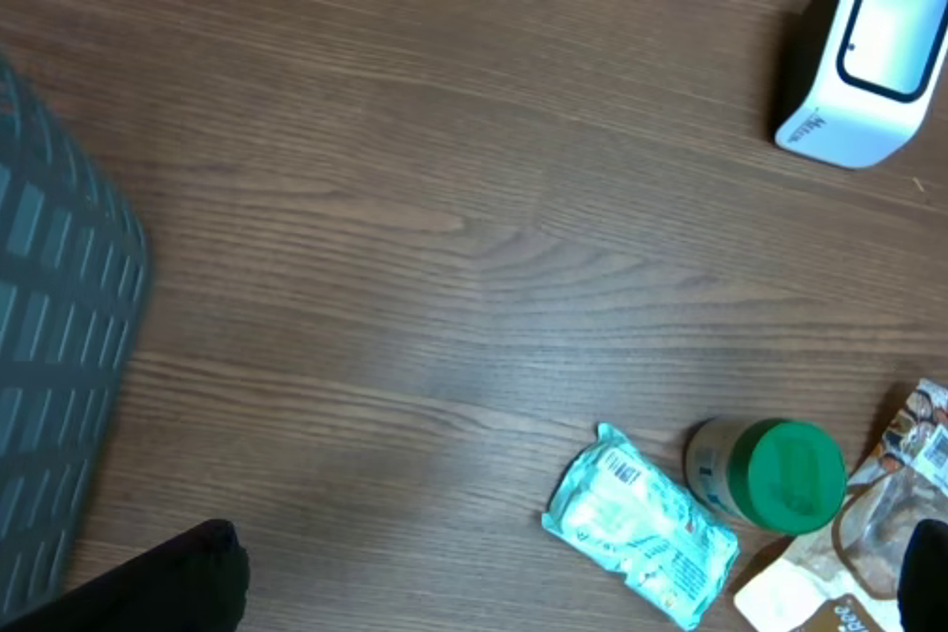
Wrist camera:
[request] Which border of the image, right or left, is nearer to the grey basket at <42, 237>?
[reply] left
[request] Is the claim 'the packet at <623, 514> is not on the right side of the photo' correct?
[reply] no
